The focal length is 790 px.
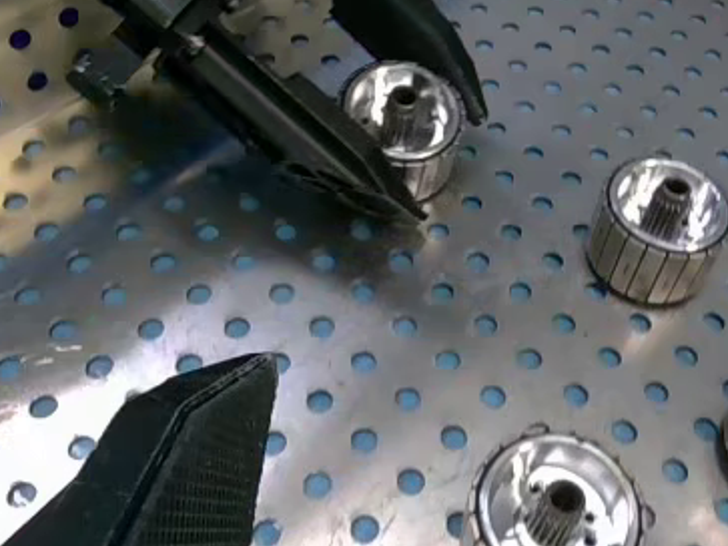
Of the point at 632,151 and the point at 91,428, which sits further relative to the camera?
the point at 632,151

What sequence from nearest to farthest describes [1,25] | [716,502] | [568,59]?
[716,502] → [1,25] → [568,59]

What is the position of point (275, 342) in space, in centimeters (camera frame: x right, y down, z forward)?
(-2.2, 1.9, 21.0)

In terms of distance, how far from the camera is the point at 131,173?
0.243 metres

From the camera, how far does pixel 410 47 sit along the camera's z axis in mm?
230

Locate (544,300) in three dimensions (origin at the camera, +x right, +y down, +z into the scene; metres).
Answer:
(0.051, 0.008, 0.218)

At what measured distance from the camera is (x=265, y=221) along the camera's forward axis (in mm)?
232

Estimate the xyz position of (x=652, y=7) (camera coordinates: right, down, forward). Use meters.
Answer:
(0.113, -0.104, 0.300)

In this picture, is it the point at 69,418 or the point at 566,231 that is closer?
the point at 69,418

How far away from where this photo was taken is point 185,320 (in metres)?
0.214

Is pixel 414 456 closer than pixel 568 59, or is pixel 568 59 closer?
pixel 414 456

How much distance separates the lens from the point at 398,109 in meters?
0.217

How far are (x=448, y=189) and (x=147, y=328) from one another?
9.5 centimetres

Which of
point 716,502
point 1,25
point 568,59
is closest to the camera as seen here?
point 716,502

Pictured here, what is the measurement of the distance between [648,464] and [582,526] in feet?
0.142

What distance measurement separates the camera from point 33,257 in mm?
224

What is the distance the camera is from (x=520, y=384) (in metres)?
0.203

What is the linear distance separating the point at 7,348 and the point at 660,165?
0.588 feet

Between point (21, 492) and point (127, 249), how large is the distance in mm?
70

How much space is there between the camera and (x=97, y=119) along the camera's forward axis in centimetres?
25.5

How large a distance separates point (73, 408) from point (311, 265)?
7.0 cm

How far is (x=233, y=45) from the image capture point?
0.650 feet

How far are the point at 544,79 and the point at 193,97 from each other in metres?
0.125
